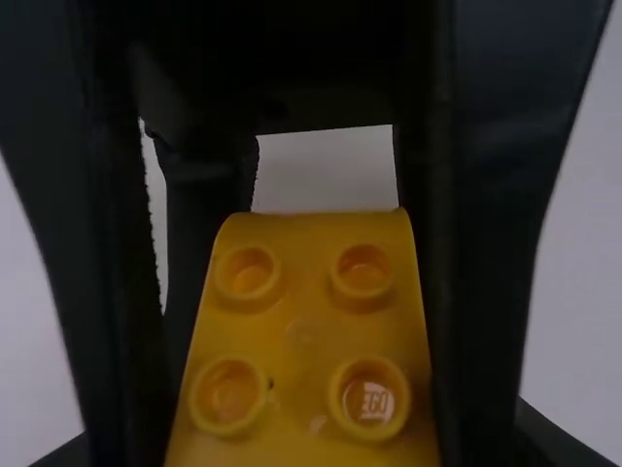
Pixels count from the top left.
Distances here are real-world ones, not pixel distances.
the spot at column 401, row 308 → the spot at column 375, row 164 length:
102 mm
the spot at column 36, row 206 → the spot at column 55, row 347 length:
91 mm
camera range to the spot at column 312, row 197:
143 mm
